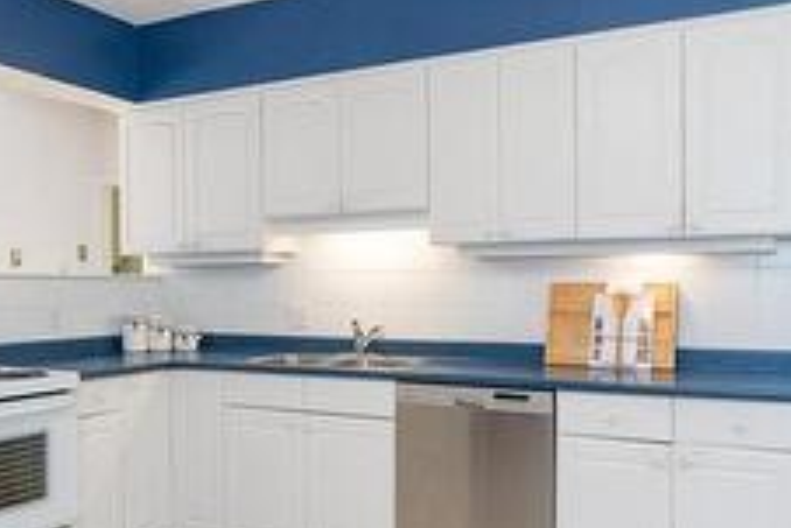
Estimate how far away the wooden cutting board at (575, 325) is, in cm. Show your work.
Edge pixels: (578, 281), (570, 369)
Physical span ≈ 36.3 cm
Span in the image = √((578 - 570)² + (369 - 281)²) = 88 px
Focal length ≈ 840 px
Depth = focal length · physical span / span in the image = 840 · 36.3 / 88 = 346.5 cm
